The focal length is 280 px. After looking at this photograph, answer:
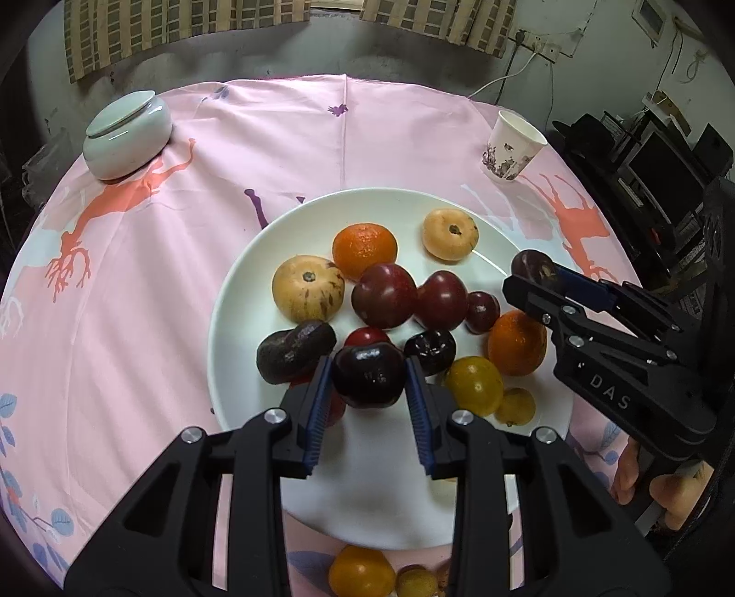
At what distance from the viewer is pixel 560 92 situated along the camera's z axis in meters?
0.754

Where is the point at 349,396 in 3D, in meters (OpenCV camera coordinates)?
(-0.008, 0.045, 0.114)

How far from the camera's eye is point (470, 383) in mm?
147

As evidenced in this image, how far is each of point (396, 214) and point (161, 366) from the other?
217 mm

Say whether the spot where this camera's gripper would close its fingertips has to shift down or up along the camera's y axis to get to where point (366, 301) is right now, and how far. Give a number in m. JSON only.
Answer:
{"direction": "up", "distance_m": 0.029}

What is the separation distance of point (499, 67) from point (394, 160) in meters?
0.903

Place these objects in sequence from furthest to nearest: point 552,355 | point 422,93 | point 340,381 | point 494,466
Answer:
point 422,93 > point 552,355 > point 340,381 > point 494,466

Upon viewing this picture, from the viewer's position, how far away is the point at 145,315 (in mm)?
168

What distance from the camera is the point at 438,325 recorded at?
0.567ft

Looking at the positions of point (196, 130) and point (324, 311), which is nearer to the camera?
point (324, 311)

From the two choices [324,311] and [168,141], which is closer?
[324,311]

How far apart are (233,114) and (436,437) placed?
42.3cm

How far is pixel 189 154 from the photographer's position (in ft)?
0.853

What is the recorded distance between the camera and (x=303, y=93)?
0.356m

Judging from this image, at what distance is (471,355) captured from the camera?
0.634 ft

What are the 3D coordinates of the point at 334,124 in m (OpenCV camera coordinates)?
(-0.043, -0.217, 0.321)

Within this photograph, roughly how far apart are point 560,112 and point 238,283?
4.556 ft

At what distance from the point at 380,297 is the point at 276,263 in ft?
0.251

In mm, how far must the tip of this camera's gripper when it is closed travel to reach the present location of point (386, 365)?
20

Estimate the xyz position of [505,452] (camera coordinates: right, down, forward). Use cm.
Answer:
(4.0, 4.7, 6.5)

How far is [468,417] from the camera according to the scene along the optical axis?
0.077 m

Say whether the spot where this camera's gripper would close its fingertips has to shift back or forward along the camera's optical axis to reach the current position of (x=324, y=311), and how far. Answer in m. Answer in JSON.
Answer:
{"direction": "forward", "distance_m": 0.033}

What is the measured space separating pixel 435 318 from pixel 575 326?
88 millimetres

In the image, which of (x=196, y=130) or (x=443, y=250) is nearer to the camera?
(x=443, y=250)

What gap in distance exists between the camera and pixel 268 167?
26.4cm

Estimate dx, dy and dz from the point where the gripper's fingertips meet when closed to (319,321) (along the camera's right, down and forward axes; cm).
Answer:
(-2.5, -1.9, 1.9)

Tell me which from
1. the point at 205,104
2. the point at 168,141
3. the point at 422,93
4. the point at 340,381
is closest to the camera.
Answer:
the point at 340,381
